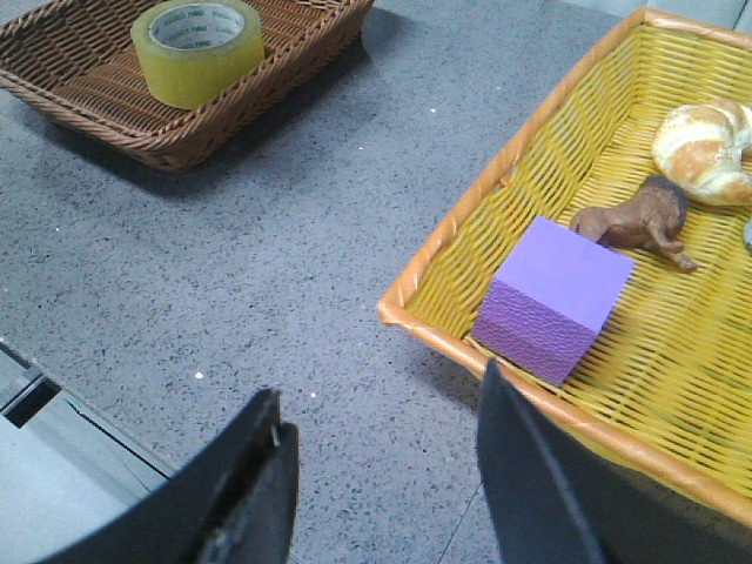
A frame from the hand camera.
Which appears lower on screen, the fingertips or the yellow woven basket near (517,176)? the fingertips
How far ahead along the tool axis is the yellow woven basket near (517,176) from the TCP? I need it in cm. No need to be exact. approx. 30cm
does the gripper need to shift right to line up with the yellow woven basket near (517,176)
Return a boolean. true
